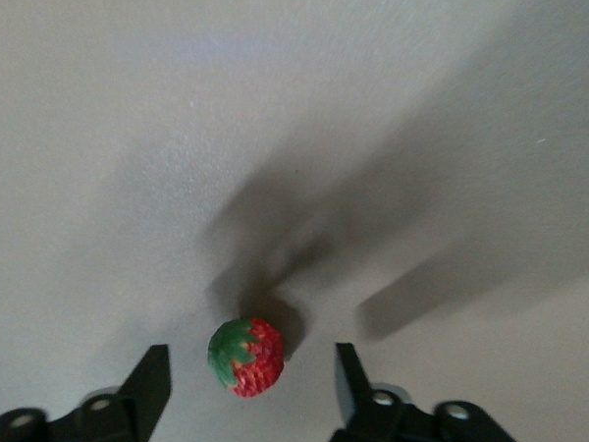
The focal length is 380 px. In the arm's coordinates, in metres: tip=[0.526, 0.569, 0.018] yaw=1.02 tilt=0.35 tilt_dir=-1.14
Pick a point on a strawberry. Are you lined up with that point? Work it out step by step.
Strawberry: at (245, 350)
Going straight down, the gripper lands at: (252, 356)
Offset right in the image ≈ 0.001 m
Offset up in the image ≈ 0.012 m
Image right, in the arm's axes = (cos(yaw), sin(yaw)) = (cos(1.02), sin(1.02)) = (0.523, 0.852)
Image up, in the arm's axes = (-sin(yaw), cos(yaw)) = (-0.852, 0.523)
Move = offset right · image right + offset up · image up = 0.001 · (0.523, 0.852) + 0.012 · (-0.852, 0.523) = (-0.010, 0.007) m
Goal = tip + move = (0.526, 0.569) + (-0.010, 0.007) = (0.516, 0.576) m
Length of the move = √((-0.010)² + 0.007²) = 0.012 m
Lined up (within 0.02 m)? 0.012 < 0.02, so yes
